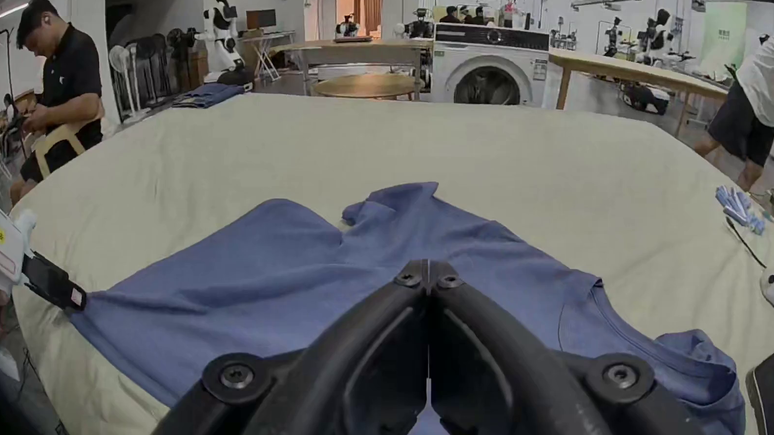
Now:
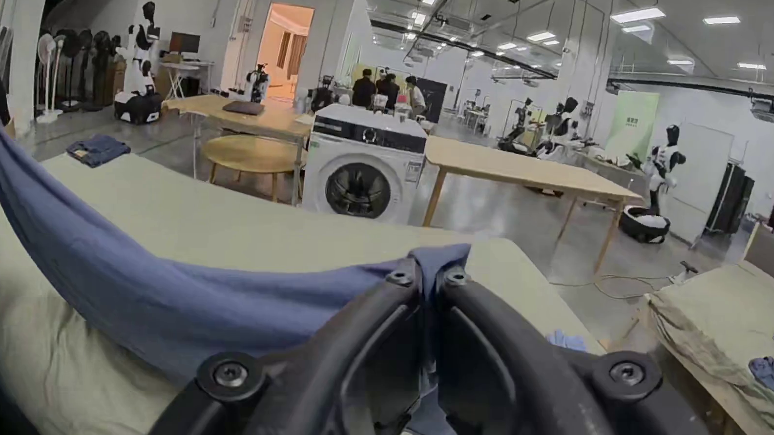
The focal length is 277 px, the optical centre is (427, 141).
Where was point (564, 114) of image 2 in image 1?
[658, 27]
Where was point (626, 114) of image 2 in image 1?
[717, 27]
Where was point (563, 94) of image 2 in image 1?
[652, 10]
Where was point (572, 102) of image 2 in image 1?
[663, 14]
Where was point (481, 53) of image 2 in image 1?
out of view
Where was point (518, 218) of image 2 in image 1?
hidden
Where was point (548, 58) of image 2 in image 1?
out of view
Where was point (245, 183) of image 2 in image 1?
hidden
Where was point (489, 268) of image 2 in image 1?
[645, 138]
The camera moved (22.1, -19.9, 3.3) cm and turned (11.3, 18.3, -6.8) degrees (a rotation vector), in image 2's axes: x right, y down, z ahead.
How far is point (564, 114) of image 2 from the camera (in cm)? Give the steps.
In image 1: (658, 27)
Lens distortion: too large to triangulate
Depth by eye: about 390.3 cm
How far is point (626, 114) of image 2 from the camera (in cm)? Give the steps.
In image 1: (717, 27)
Lens distortion: too large to triangulate
Depth by eye: about 417.7 cm
